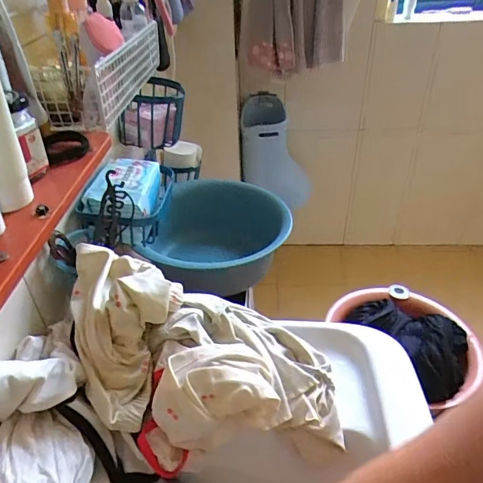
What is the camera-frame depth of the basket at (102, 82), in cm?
59.0
